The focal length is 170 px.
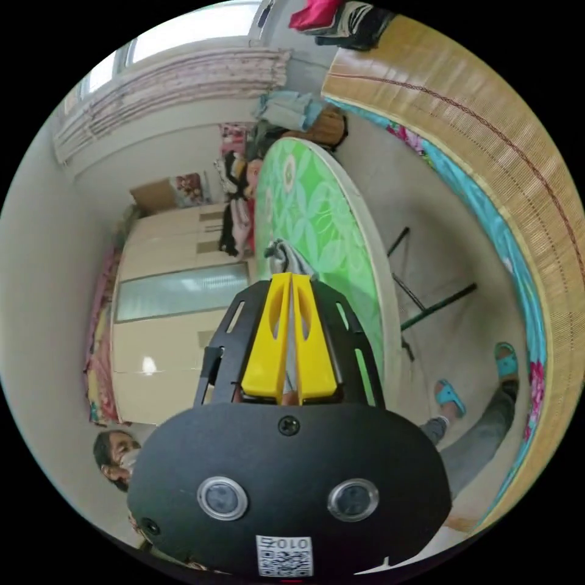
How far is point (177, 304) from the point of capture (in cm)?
143.8

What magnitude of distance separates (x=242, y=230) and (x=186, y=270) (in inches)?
30.84

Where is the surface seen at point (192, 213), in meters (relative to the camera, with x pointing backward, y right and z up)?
(-1.765, -1.270, 1.052)

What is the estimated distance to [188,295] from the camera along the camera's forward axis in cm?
149.0

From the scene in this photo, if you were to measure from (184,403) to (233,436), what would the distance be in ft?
5.702

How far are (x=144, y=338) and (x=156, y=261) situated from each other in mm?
843

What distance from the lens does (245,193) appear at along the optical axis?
146.7 centimetres

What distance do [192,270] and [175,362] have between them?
36.37 inches

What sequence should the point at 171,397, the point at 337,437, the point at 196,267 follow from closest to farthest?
the point at 337,437, the point at 171,397, the point at 196,267

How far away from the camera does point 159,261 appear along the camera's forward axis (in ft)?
4.992

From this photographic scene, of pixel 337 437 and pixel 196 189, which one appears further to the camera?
pixel 196 189

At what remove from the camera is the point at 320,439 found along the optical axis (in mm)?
41

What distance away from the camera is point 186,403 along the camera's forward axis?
1173 millimetres

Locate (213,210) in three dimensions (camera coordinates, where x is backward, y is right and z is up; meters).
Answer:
(-1.801, -0.981, 1.068)

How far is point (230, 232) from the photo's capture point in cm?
137.7

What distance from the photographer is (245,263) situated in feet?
5.609

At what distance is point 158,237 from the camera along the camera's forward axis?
1597 mm

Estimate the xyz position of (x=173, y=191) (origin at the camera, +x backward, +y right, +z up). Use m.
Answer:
(-1.598, -1.523, 1.356)

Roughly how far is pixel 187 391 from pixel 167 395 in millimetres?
224

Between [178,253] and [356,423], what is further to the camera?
[178,253]

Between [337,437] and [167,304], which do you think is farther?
[167,304]

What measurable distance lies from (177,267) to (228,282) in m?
0.622

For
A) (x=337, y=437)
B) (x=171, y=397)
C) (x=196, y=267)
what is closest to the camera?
(x=337, y=437)
